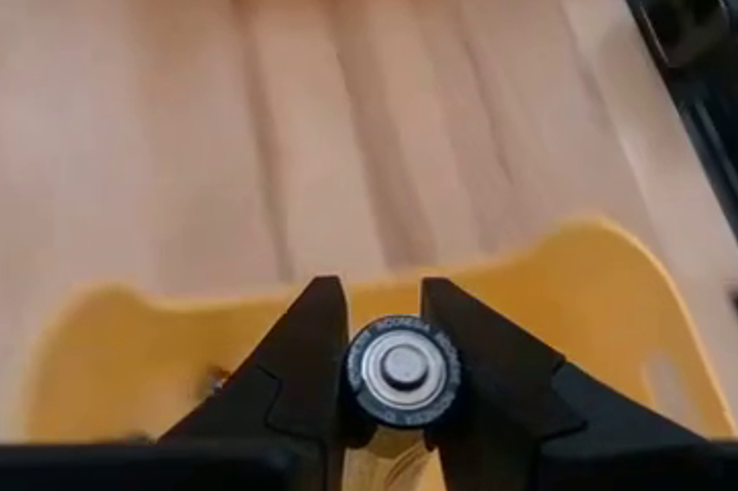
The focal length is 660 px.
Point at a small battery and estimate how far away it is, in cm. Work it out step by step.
Location: (404, 363)
Edges: (353, 414), (445, 414)
Span in pixels = 445 - 353 = 92 px
True span ≈ 1.1 cm
Depth = focal length · true span / span in pixels = 660 · 1.1 / 92 = 7.9 cm
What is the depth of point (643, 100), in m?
0.363
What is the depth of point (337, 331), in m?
0.086
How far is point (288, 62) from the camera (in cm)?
32.6
